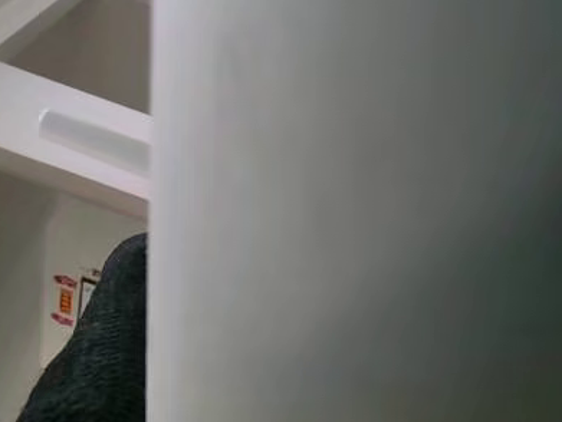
The distance from the camera to point <457, 388> is 5 cm.
Measured from the camera, point <232, 62> is 6 cm away.
The camera is separated from point <460, 394> by 5 cm.
From the lens, point <214, 399> is about 6 cm away.
